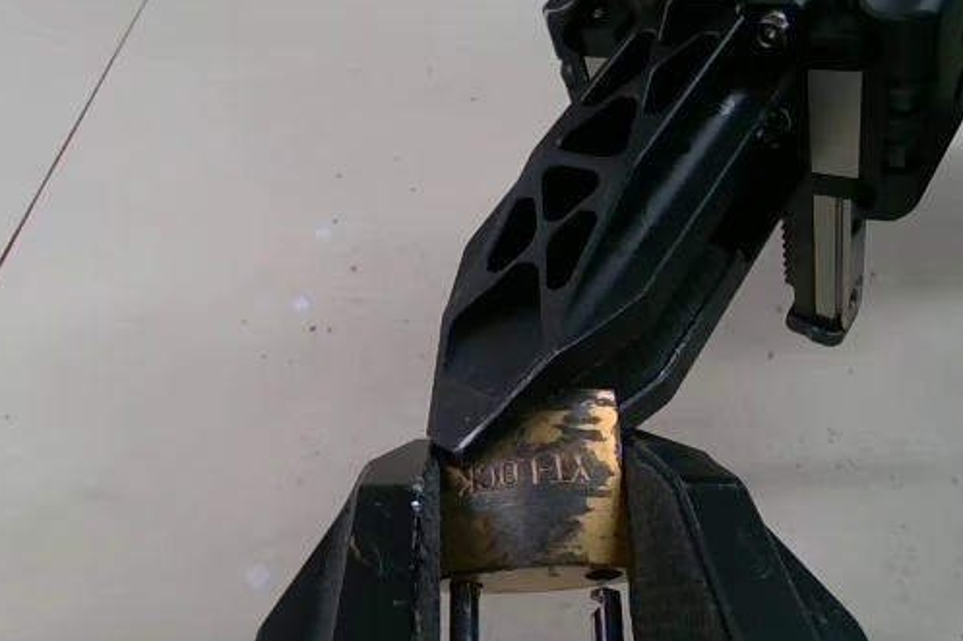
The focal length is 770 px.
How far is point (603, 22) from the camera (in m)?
0.134
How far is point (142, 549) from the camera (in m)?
0.172
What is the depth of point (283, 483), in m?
0.183
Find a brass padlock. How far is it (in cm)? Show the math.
Pixel: (535, 521)
Edge pixels: (523, 419), (539, 588)
Size in the image = √((539 − 523)² + (588 − 419)²) = 170 px
Actual size ≈ 2.1 cm
Distance from the camera = focal length × actual size ÷ size in the image = 770 × 2.1 ÷ 170 = 9.5 cm
